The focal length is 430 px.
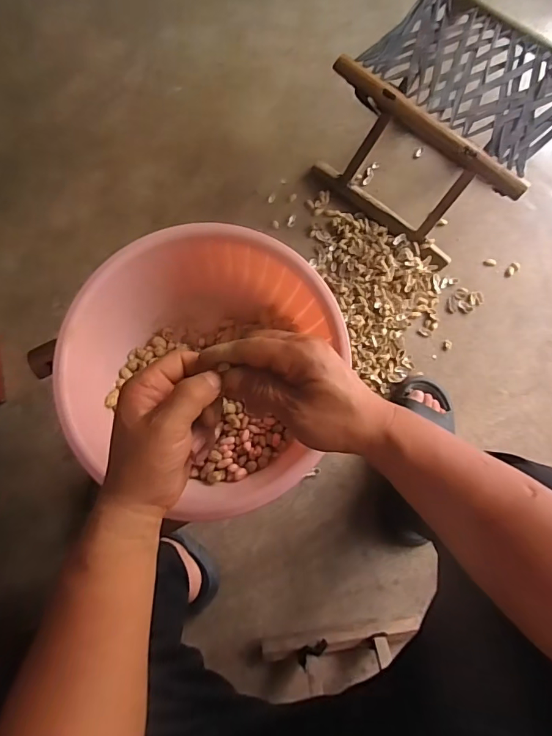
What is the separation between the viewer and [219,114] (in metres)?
0.92

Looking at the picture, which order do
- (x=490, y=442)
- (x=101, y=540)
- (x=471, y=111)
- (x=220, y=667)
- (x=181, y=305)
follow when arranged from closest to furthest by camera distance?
(x=101, y=540)
(x=181, y=305)
(x=471, y=111)
(x=220, y=667)
(x=490, y=442)

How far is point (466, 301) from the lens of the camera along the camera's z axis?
863 millimetres

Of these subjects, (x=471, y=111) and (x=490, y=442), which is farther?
(x=490, y=442)

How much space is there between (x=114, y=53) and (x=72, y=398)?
3.037ft

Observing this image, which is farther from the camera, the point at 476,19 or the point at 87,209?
the point at 87,209

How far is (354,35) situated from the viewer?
919 millimetres

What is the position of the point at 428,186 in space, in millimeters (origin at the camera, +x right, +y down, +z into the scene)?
(338, -406, 902)

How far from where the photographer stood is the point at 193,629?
74.7 centimetres

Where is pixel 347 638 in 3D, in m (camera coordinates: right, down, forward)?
(0.115, 0.428, 0.760)

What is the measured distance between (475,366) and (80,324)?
0.71 meters

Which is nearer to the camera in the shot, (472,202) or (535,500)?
(535,500)

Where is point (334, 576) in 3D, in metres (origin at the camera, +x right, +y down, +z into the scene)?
(0.100, 0.348, 0.791)

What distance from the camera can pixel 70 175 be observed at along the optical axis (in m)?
0.88

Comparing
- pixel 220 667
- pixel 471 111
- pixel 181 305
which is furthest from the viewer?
pixel 220 667

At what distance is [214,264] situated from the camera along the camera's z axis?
52.7 cm

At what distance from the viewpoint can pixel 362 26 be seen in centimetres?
91.5

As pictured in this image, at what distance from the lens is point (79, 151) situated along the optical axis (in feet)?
2.90

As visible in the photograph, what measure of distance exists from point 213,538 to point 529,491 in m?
0.59

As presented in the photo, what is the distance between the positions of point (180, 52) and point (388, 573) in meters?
1.19

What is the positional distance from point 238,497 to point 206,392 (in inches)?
6.87

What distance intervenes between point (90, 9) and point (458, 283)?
3.579 ft

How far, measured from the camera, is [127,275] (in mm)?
480
